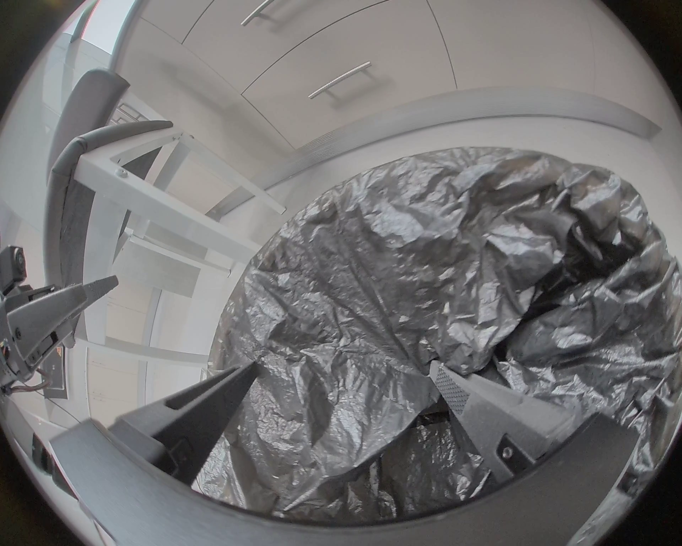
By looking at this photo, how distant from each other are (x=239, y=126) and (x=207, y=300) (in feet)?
2.29

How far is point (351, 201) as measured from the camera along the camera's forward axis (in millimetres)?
72

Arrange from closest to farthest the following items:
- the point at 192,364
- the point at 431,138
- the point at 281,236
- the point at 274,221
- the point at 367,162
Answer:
the point at 281,236, the point at 192,364, the point at 431,138, the point at 367,162, the point at 274,221

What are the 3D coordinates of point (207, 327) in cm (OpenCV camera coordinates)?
(-54.2, 21.8, 63.4)

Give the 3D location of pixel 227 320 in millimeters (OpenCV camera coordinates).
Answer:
(-64, 27, 93)

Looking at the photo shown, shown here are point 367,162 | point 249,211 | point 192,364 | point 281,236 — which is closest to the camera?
point 281,236

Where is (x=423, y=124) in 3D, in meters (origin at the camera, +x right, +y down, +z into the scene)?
(0.228, -0.406, 0.392)

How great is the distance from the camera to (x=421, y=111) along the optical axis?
35.4 cm

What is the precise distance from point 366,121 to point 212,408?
591mm

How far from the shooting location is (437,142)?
14.27 inches

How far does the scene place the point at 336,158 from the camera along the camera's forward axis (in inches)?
21.78

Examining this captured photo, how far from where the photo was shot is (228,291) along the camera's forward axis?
2.032ft

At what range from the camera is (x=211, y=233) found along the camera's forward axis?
0.607ft

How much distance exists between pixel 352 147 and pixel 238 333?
61.4 centimetres

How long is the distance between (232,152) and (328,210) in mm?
669

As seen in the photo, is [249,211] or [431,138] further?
[249,211]

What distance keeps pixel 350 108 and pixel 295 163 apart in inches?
12.59

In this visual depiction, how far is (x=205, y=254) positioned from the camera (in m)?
0.93

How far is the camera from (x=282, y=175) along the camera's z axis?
669 millimetres

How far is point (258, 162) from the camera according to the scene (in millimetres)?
543

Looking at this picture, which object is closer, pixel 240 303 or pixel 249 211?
pixel 240 303

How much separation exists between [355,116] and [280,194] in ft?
1.33

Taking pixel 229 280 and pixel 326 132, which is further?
pixel 229 280
